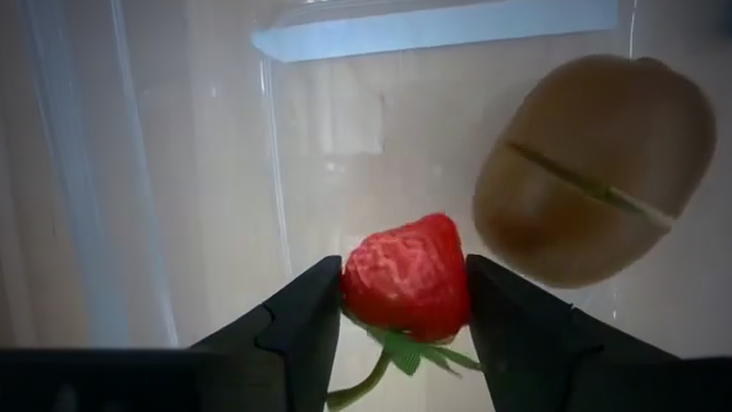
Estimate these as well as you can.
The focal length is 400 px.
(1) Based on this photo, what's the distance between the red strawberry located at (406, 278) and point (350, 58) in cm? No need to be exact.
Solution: 9 cm.
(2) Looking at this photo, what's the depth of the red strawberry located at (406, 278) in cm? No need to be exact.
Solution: 9 cm.
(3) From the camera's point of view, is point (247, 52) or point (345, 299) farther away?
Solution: Point (247, 52).
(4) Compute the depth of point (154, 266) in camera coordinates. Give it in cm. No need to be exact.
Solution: 18 cm.
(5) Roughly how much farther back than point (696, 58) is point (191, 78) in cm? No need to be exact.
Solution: 3 cm.
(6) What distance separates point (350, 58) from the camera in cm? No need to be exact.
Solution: 14 cm.
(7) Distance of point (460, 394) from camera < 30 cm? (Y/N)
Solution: Y.
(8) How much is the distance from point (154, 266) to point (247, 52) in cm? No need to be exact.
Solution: 10 cm.
